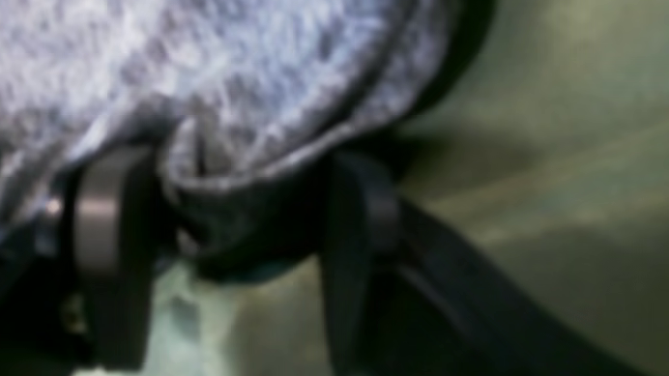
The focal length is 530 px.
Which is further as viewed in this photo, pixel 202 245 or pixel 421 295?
pixel 202 245

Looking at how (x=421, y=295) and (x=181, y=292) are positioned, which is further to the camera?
(x=181, y=292)

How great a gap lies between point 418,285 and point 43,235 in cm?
5.7

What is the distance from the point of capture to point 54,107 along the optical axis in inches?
5.56

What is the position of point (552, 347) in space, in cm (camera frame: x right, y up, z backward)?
(2.4, -1.8, -6.6)

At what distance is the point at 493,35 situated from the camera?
12.3 centimetres

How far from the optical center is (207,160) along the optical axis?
0.117 m

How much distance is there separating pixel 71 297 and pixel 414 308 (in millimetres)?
54

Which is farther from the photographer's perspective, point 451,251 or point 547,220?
point 547,220

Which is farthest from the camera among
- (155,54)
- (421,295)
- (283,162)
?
(155,54)

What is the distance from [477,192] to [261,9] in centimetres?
6.8

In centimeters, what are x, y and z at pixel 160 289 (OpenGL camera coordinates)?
(-4.3, -2.5, -12.4)

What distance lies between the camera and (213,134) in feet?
0.407

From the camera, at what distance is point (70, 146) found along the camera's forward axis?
0.132 metres

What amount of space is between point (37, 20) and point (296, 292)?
0.370ft

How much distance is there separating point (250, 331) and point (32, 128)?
87mm

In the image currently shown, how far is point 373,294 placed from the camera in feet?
0.274

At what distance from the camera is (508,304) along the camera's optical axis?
72 mm

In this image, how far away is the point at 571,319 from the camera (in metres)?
0.111

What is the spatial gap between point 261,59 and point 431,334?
8.1 cm

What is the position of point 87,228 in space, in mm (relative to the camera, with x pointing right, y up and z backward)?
(-38, -6, -76)

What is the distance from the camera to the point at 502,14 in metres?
0.124

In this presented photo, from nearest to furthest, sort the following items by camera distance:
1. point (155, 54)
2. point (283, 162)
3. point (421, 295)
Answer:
point (421, 295) < point (283, 162) < point (155, 54)
